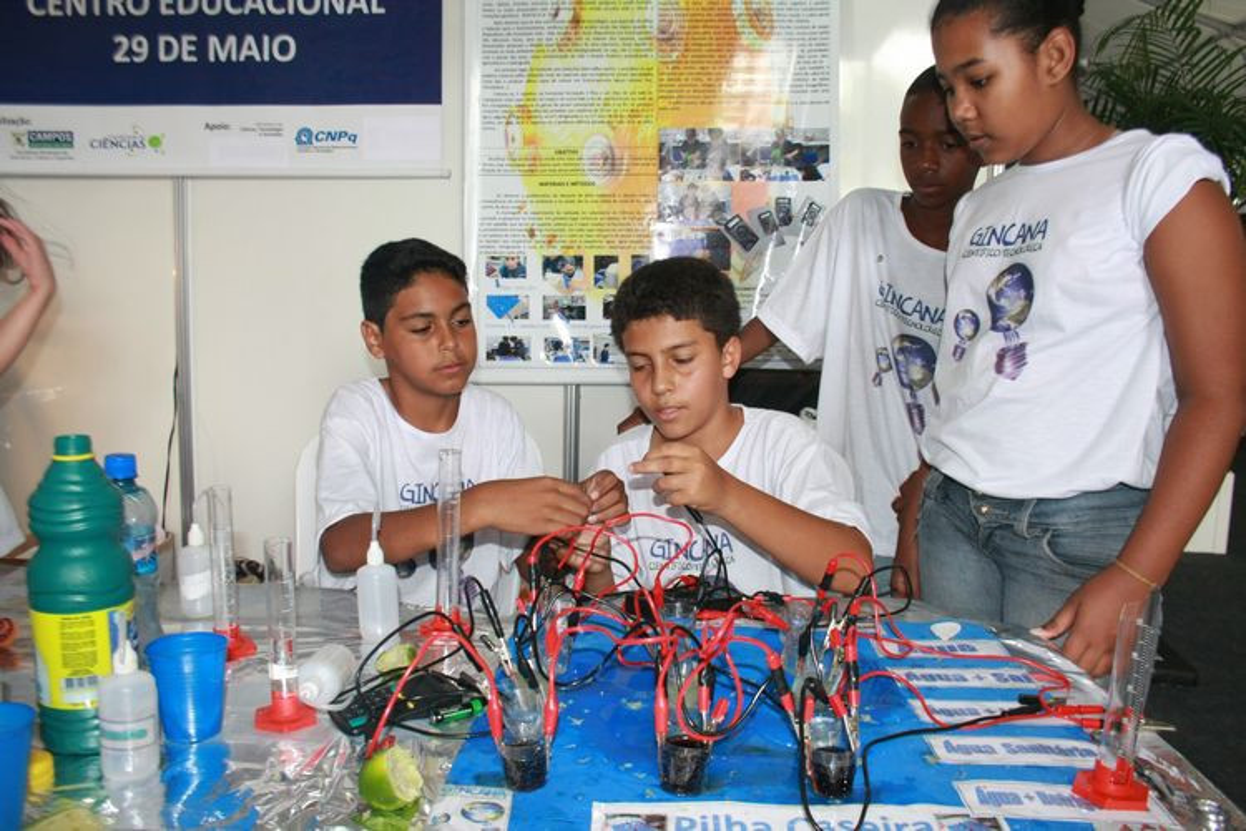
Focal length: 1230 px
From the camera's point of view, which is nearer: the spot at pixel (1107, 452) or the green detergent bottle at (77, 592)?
the green detergent bottle at (77, 592)
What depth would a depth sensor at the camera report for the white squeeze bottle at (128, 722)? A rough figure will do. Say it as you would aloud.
ninety-eight centimetres
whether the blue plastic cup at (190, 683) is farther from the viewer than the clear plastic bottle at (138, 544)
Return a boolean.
false
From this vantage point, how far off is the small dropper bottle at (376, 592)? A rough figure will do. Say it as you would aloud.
one hundred thirty-two centimetres
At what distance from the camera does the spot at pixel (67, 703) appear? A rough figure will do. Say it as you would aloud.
one hundred three centimetres
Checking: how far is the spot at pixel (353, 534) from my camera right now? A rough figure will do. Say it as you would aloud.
one hundred sixty-three centimetres
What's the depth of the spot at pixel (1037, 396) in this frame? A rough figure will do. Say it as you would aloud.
one hundred forty-four centimetres
